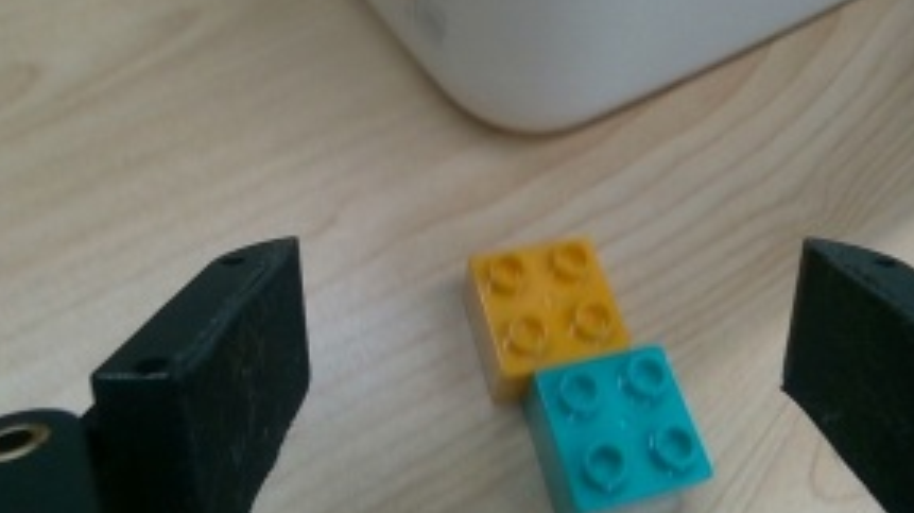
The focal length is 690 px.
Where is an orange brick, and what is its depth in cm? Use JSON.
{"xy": [546, 307], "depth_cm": 16.3}
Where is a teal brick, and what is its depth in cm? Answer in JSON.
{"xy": [619, 431], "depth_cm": 14.9}
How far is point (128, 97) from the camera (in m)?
0.204
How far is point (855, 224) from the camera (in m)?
0.211
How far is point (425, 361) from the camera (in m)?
0.173
